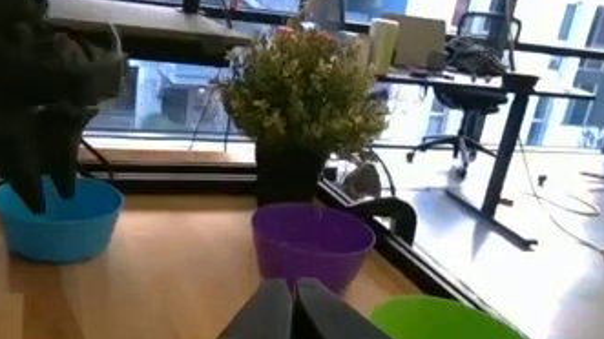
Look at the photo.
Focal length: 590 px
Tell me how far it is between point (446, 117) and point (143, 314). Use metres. 3.81 meters
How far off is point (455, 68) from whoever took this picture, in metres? 3.04 meters
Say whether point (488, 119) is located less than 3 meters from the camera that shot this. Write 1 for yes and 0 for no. 0
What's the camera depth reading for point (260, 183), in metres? 0.72 meters
